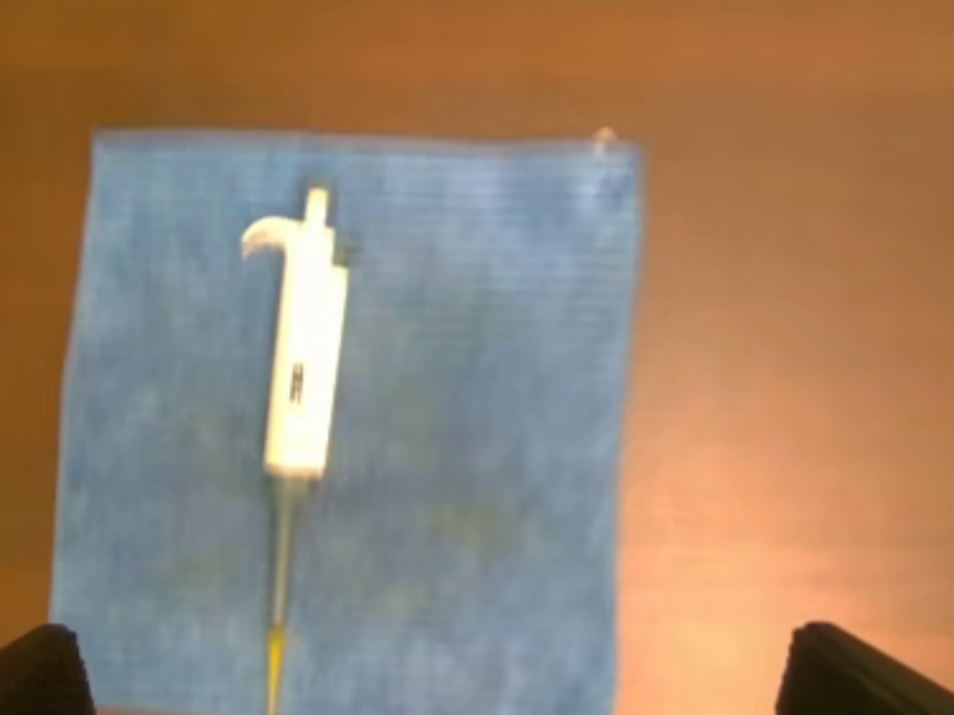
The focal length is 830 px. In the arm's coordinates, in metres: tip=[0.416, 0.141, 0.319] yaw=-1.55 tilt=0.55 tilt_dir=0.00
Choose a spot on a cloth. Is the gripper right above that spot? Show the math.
Cloth: pixel (456, 538)
Where the gripper would land: (448, 493)
Error right in the picture ≈ 0.005 m
Error up in the picture ≈ -0.022 m
Picture right, in the arm's axes = (cos(yaw), sin(yaw)) = (cos(-1.55), sin(-1.55)) = (0.021, -1.000)
Picture up, in the arm's axes = (-sin(yaw), cos(yaw)) = (1.000, 0.021)
Move = error right · picture right + error up · picture up = 0.005 · (0.021, -1.000) + (-0.022) · (1.000, 0.021) = (-0.022, -0.005) m
New position = tip + move = (0.416, 0.141) + (-0.022, -0.005) = (0.394, 0.136) m
Distance to move = √((-0.022)² + (-0.005)²) = 0.023 m
Lined up (within 0.02 m)? 0.023 ≥ 0.02, so no
